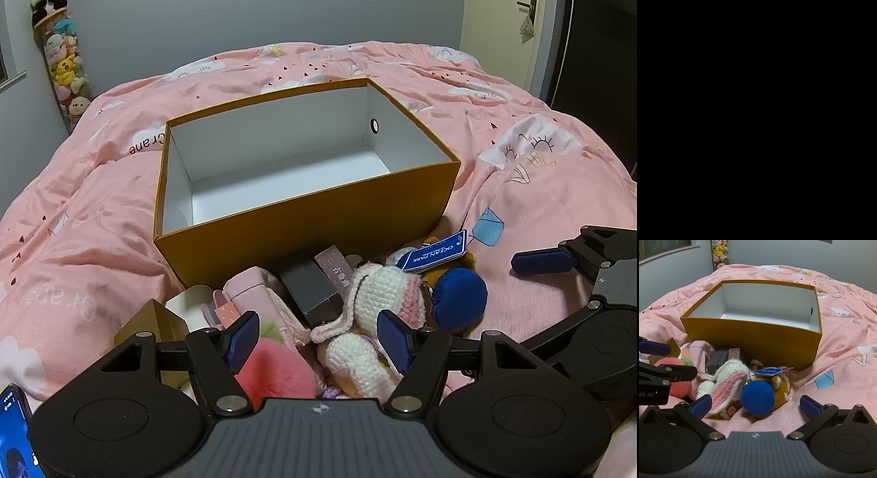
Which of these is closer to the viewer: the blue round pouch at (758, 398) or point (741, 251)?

blue round pouch at (758, 398)

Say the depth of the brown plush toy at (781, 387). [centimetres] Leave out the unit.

19.7

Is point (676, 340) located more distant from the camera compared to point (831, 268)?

nope

